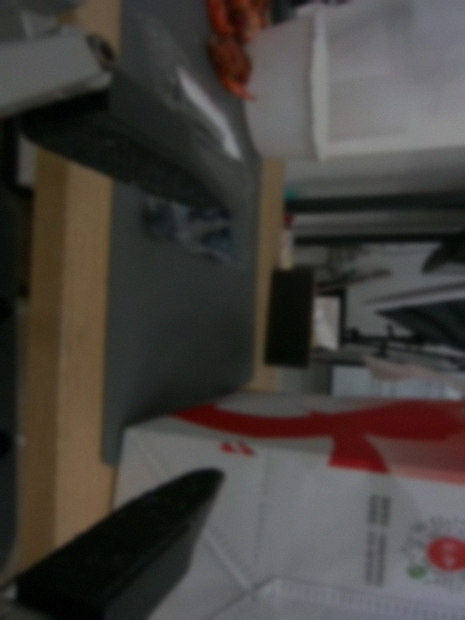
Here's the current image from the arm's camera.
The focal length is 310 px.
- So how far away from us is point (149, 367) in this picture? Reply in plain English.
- It's about 11.6 in away.
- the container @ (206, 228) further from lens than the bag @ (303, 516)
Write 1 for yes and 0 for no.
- 1
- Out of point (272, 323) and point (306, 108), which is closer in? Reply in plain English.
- The closer one is point (306, 108).
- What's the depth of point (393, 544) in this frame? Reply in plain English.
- Roughly 8.0 in.
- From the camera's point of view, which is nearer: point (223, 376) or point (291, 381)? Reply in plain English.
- Point (223, 376) sits closer.
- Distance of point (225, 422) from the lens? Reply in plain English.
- Close to 11.0 in.
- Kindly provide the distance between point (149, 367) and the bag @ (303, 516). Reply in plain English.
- Around 6.0 in.
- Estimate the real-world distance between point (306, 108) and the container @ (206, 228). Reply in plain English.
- ~10.3 in
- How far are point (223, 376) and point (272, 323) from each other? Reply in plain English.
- approx 10.5 in
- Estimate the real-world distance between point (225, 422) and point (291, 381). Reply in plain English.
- That's roughly 108.4 in.
